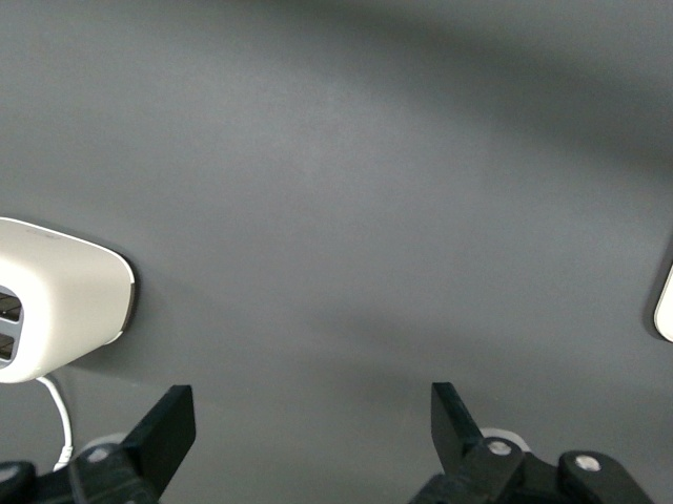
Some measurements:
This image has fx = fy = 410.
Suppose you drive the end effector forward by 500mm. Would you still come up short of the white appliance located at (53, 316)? no
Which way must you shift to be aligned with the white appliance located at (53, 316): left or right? left
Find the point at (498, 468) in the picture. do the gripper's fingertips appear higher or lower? higher
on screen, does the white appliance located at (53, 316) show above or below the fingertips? above
